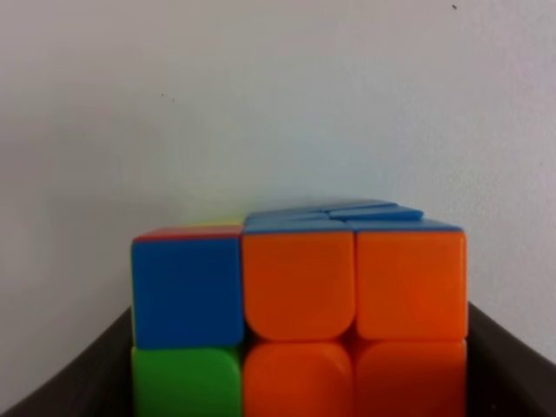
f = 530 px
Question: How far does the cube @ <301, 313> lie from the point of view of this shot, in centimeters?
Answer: The cube @ <301, 313> sits about 8.5 centimeters away.

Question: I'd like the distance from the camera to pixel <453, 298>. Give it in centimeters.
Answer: It's roughly 8.5 centimeters from the lens.

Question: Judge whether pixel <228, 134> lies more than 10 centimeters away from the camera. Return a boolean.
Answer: True

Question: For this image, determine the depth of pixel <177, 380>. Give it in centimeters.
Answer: Close to 8.4 centimeters.

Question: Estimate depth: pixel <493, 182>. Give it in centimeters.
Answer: It's 14.2 centimeters away.

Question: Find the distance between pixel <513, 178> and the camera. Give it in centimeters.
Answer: Somewhere near 14.2 centimeters.

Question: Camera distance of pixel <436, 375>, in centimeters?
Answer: I'd say 8.4 centimeters.

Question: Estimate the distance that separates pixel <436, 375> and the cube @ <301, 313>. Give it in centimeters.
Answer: It's about 2.3 centimeters.

